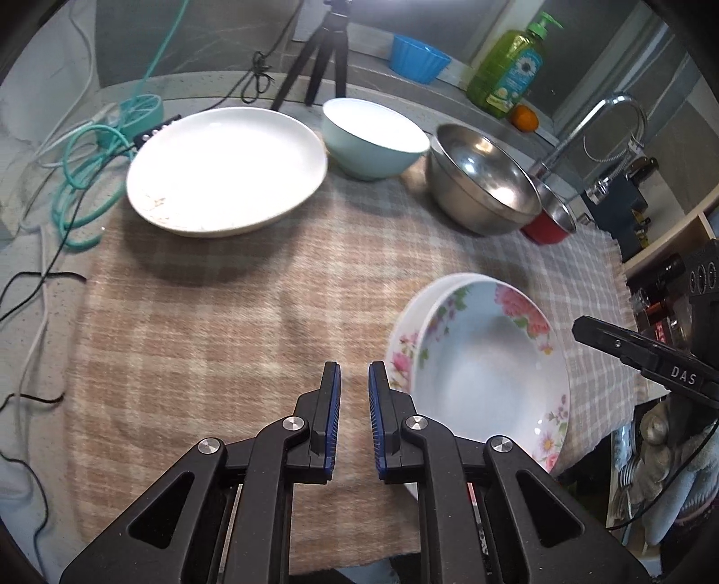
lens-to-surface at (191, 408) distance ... 14.2 cm
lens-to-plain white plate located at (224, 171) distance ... 22.2 cm
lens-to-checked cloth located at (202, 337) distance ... 16.3 cm
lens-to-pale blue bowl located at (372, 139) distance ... 21.1 cm
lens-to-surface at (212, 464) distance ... 5.8 cm
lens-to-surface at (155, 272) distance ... 16.7 cm
